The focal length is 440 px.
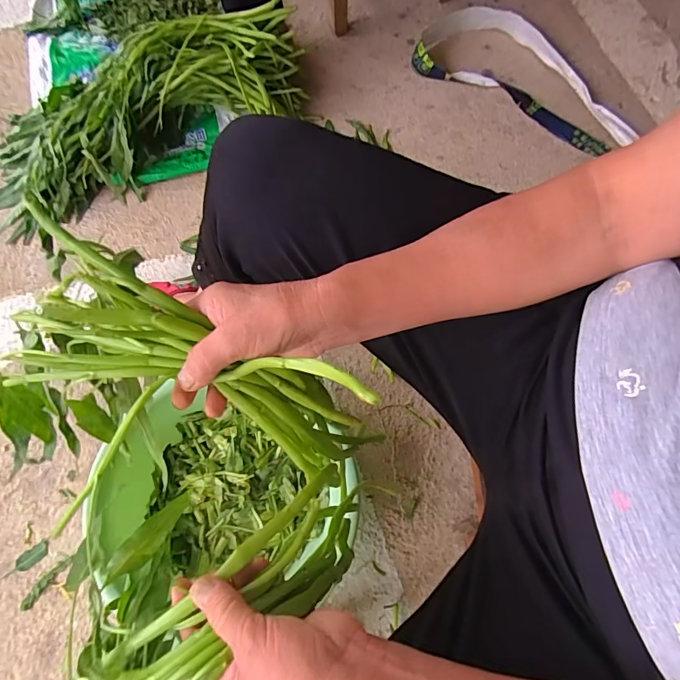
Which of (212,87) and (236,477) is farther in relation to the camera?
(212,87)

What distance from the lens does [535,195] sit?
313 mm

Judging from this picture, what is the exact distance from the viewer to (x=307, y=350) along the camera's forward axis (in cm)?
30.9

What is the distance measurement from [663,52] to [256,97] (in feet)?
2.929

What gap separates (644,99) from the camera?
950 mm

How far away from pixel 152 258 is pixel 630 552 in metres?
0.778

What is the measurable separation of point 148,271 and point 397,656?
70.0cm

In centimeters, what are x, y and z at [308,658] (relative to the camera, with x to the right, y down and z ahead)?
(-1.7, 17.4, 24.2)

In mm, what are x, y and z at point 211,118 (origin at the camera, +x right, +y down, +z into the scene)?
(-251, -430, 857)

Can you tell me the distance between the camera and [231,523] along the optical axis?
0.627m

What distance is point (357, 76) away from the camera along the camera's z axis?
0.959m

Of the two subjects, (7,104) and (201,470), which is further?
(7,104)

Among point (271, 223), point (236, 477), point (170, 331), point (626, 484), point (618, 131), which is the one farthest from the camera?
point (618, 131)

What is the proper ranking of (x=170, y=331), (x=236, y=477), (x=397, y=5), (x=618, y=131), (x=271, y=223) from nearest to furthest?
(x=170, y=331), (x=271, y=223), (x=236, y=477), (x=618, y=131), (x=397, y=5)

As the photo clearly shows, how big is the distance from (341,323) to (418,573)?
516mm

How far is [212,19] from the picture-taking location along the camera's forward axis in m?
0.740

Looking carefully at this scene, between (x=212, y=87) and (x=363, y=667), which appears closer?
(x=363, y=667)

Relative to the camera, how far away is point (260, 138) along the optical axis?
1.157 feet

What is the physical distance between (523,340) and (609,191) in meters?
0.112

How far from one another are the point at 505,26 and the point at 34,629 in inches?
55.67

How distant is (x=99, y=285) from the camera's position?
29.1cm

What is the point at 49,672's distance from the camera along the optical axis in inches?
23.20

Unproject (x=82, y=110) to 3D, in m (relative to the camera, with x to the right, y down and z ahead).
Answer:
(-0.434, -0.385, 0.733)
